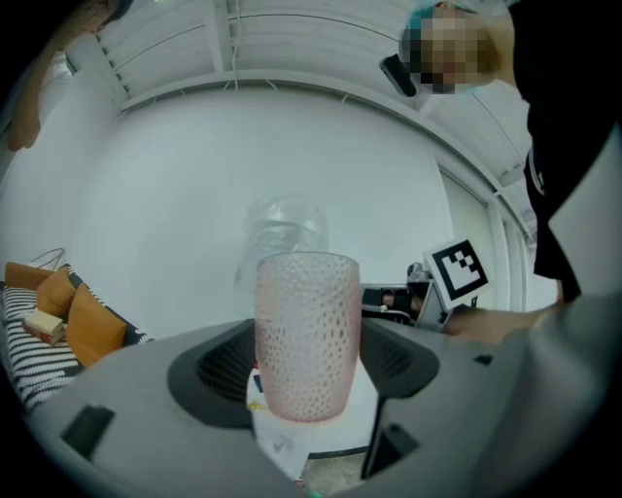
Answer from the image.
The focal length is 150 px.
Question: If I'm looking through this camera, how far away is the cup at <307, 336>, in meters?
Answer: 0.070

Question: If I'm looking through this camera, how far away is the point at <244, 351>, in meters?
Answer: 0.070

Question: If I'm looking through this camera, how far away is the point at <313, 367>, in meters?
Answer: 0.068

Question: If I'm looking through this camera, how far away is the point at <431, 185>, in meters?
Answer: 0.946

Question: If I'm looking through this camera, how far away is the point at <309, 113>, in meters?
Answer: 0.925

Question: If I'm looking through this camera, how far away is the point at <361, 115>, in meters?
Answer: 1.024

